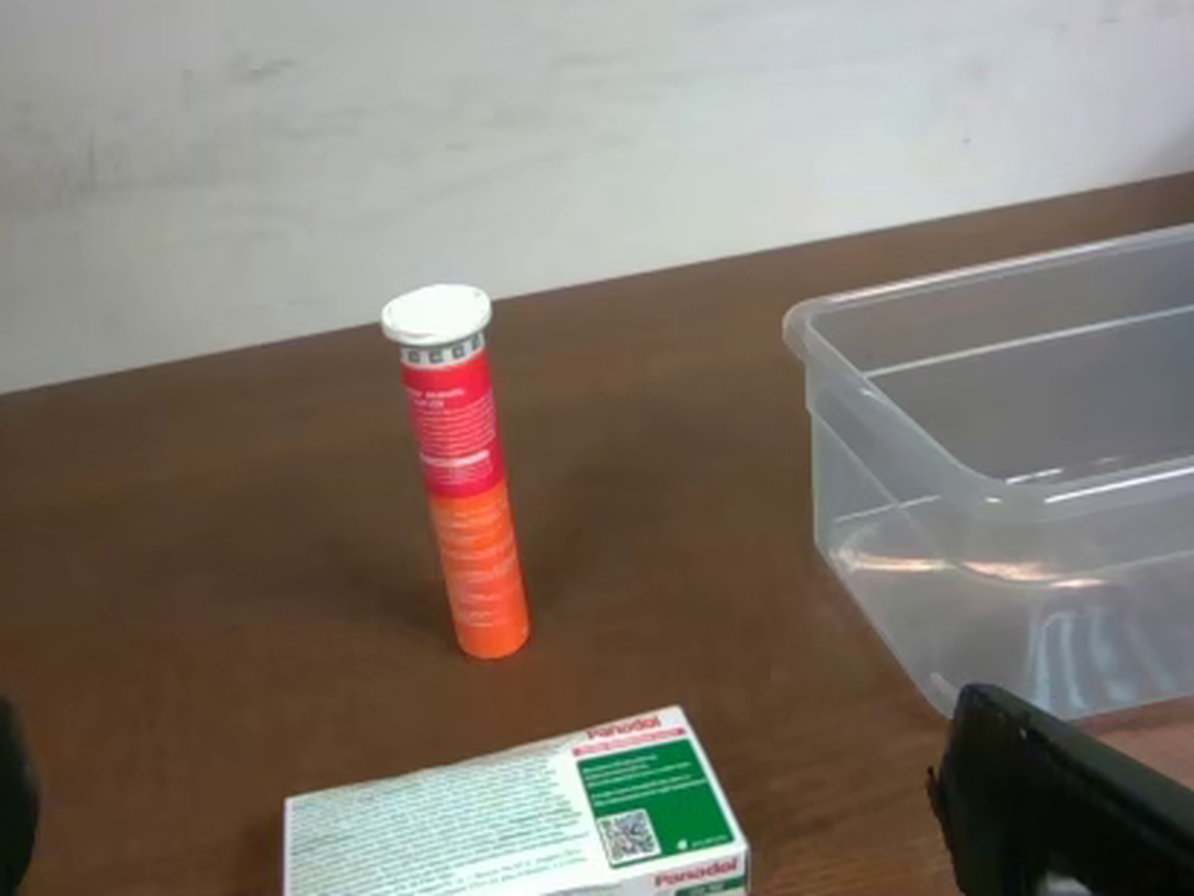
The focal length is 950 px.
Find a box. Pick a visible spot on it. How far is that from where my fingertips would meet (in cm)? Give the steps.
Where the fingertips would meet: at (486, 742), depth ≈ 9.5 cm
Box: at (1134, 488), depth ≈ 23.0 cm
Forward = object depth − fingertip depth = 23.0 − 9.5 = 13.5 cm
Right of the fingertips ≈ 15.8 cm
Down from the fingertips ≈ -1.4 cm
Total distance = √(forward² + right² + down²) = √(13.5² + 15.8² + (-1.4)²) = 20.8 cm
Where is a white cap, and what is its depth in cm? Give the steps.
Pixel: (439, 314)
Edges: (384, 324), (490, 306)
Apparent span = √((490 − 384)² + (324 − 306)²) = 108 px
Real span ≈ 3.3 cm
Depth = focal length × real span ÷ apparent span = 950 × 3.3 ÷ 108 = 29.0 cm
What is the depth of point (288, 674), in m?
0.357
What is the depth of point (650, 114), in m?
0.600
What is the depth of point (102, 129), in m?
0.561
